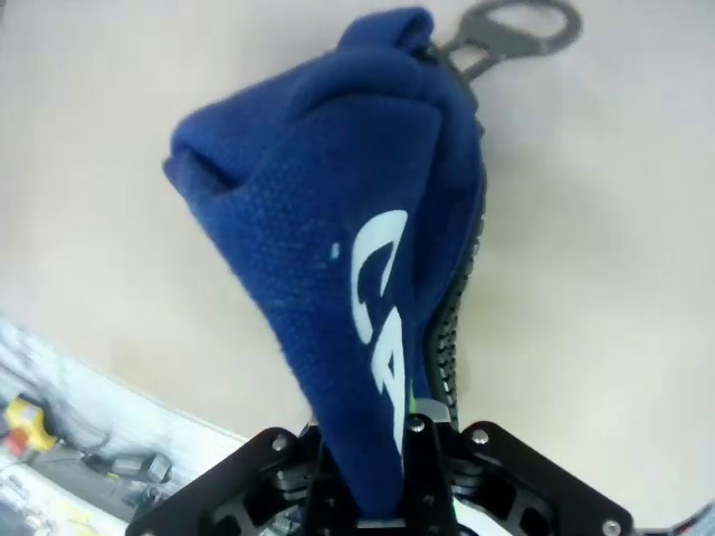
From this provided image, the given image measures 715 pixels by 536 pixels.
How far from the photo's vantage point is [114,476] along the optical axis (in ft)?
1.753

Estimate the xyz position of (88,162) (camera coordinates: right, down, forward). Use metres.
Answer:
(-0.126, -0.053, 0.153)

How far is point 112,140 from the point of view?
14.7cm

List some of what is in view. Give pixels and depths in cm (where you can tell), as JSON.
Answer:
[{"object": "metal clasp", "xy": [518, 29], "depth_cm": 11.5}, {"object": "pouch", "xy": [335, 223]}]

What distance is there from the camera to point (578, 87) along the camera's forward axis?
0.122 m

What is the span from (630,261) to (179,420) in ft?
1.654

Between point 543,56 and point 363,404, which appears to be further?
point 543,56

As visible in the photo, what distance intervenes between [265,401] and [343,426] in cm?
15.6

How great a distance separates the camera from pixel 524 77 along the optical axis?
4.87 inches

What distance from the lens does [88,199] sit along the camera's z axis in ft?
0.533

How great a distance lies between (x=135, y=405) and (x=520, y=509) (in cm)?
51.3

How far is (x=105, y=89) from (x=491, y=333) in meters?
0.206

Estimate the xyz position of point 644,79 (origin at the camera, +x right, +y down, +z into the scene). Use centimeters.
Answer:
(11.2, -7.7, 11.6)

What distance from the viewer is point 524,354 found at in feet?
0.602

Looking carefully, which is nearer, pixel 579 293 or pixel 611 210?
pixel 611 210

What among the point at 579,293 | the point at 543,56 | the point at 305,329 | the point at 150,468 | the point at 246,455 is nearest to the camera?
the point at 305,329

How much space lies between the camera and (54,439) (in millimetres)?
507

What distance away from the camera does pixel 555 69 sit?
0.120 meters
